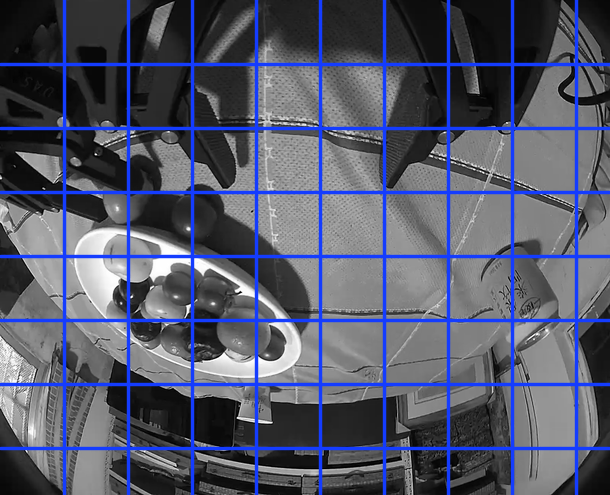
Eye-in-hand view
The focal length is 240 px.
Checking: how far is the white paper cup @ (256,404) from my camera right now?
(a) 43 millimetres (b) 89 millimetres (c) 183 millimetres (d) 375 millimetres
d
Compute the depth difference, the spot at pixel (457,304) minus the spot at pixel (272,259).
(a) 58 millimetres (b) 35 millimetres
b
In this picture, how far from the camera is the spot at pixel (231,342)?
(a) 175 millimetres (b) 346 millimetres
a
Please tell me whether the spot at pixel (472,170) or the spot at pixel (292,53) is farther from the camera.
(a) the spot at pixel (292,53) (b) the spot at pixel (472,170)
b
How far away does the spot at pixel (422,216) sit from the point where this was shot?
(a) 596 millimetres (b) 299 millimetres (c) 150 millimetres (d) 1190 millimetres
c
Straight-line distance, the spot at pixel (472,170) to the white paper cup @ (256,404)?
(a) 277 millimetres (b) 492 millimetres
b
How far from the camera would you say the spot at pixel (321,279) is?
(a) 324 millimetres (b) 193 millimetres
b
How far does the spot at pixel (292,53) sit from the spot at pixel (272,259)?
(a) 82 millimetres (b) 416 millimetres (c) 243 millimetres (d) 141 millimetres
d
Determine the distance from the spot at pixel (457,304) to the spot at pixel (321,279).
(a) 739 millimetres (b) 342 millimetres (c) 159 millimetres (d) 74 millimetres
c
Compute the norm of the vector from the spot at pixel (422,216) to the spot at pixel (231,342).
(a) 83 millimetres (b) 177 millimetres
b
